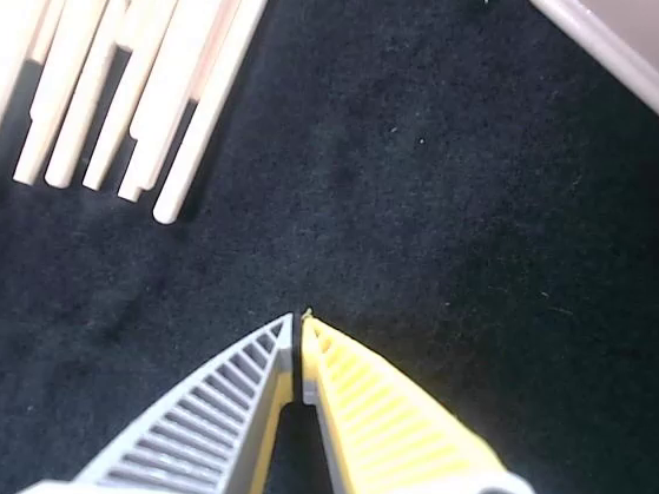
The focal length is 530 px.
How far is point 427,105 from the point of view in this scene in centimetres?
14.8

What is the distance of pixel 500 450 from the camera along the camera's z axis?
0.466 feet

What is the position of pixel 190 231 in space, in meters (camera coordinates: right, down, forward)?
(-0.041, -0.005, 0.159)

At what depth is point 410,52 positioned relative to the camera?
149mm

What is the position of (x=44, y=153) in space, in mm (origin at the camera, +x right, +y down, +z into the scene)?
(-89, -29, 167)

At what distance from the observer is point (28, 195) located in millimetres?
164

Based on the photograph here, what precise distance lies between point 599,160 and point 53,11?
16.5cm

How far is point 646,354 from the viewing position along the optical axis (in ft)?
0.46

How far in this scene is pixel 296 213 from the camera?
152mm

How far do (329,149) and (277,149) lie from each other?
0.049 feet

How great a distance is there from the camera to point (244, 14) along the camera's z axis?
0.15 m

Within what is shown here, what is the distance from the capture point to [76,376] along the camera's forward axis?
0.16 m

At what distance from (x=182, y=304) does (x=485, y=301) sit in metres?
0.09

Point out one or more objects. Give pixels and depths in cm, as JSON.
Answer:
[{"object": "basket", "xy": [633, 44], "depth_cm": 14.3}]

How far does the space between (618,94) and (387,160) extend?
63 millimetres
